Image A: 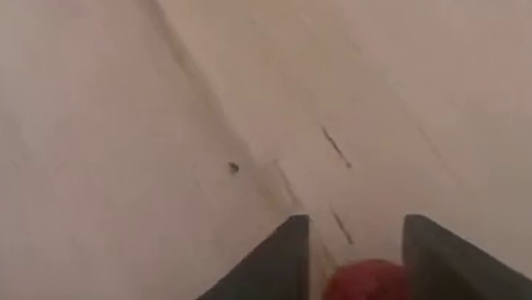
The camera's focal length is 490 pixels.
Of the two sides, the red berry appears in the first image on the right.
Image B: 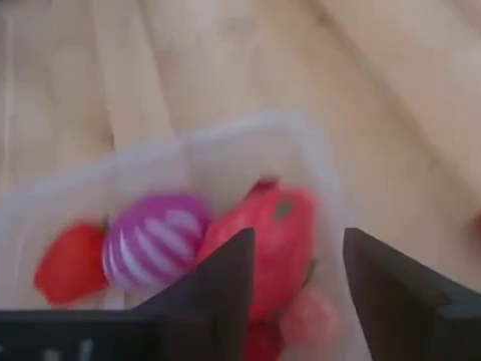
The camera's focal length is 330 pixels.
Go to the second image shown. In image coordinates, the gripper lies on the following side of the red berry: right.
